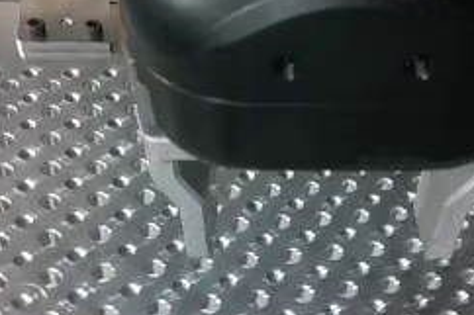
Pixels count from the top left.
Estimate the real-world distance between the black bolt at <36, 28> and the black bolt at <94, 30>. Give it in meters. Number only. 0.031
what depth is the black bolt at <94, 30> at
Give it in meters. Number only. 0.334
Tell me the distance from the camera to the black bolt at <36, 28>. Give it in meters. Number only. 0.324
